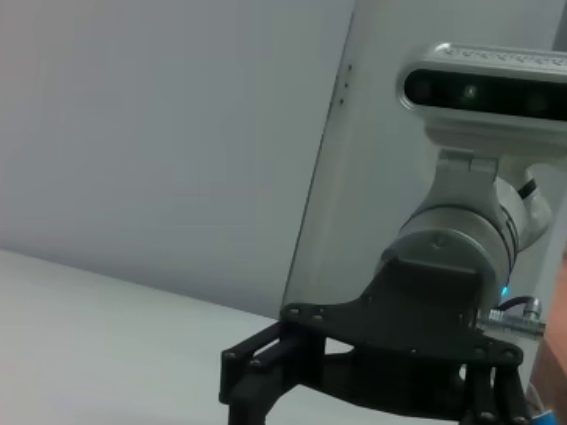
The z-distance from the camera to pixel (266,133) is 0.829 meters.
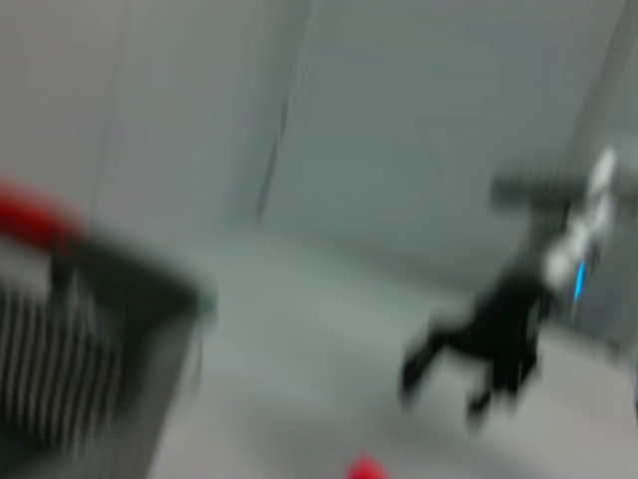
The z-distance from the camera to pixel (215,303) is 0.778 meters.
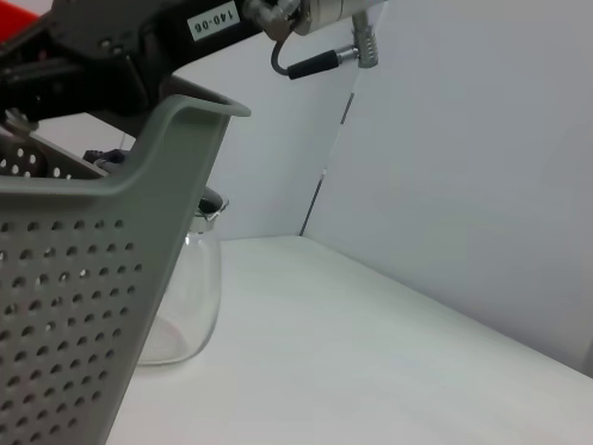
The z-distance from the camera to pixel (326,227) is 0.999 meters.
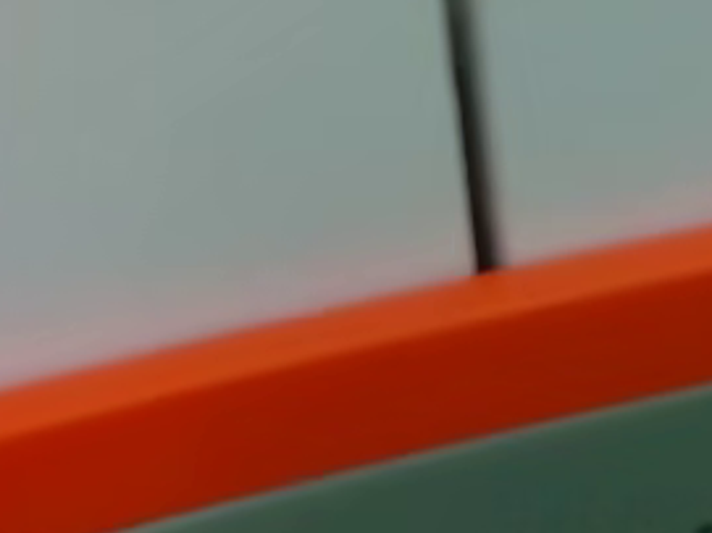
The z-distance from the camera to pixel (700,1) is 0.200 meters.
